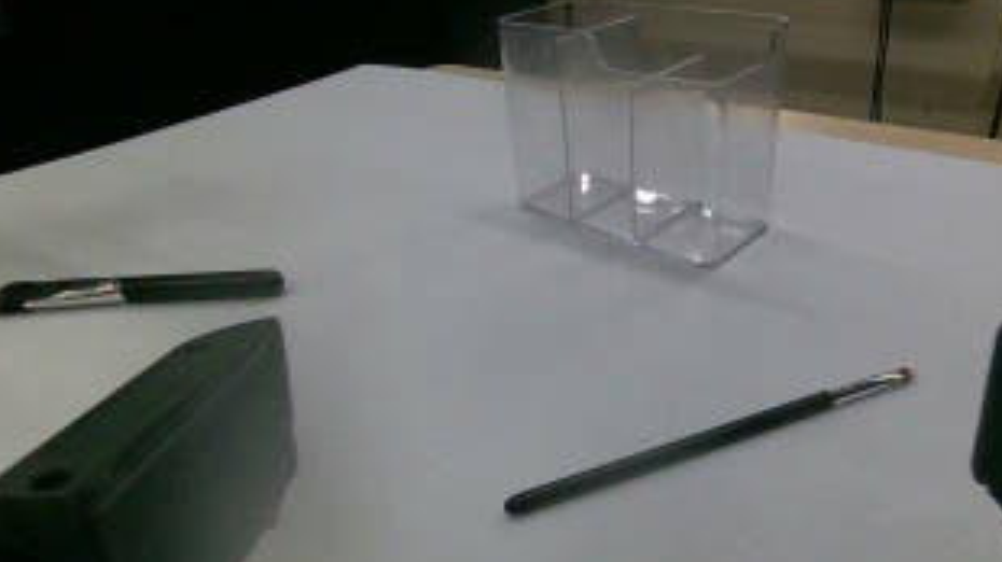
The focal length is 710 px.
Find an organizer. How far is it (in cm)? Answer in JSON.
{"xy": [641, 82], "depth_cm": 29.6}
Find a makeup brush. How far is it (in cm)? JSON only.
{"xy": [72, 292], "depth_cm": 32.7}
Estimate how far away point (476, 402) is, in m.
0.253
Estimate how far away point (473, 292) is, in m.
0.319
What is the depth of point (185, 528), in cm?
6.5
